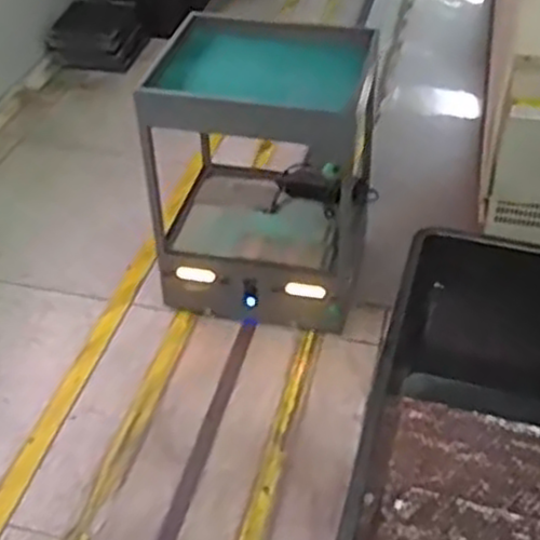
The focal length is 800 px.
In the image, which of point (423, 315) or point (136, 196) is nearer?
point (423, 315)

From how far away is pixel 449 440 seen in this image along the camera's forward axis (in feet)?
4.06

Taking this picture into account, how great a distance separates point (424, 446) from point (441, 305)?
218 millimetres

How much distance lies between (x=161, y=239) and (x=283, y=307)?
314mm

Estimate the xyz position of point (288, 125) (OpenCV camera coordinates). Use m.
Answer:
(0.037, -0.280, 1.528)

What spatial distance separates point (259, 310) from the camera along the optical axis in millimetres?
1807

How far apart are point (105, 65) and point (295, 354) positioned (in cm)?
154.2

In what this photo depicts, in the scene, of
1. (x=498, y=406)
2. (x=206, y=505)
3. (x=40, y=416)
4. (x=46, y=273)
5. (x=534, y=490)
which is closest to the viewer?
(x=534, y=490)

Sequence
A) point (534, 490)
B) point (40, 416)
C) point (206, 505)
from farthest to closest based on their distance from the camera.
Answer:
point (40, 416) > point (206, 505) > point (534, 490)

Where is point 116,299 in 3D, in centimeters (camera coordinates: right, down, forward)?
(-36.6, 6.9, 191.0)

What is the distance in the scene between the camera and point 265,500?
1486 millimetres

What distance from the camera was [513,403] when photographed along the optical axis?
129.7 cm

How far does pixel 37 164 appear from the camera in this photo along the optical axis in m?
2.29

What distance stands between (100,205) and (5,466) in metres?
0.79

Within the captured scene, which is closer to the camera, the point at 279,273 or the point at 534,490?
the point at 534,490

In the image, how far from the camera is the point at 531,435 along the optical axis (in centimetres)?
125.1

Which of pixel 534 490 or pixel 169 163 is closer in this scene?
pixel 534 490

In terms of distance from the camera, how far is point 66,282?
1970 mm

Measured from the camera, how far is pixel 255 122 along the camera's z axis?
1.53 metres

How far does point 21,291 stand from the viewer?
6.430 feet

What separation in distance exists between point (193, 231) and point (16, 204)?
619 millimetres

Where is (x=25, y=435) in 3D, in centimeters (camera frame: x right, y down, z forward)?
(-48.9, 33.0, 162.2)

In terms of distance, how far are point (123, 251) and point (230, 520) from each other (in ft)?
2.58
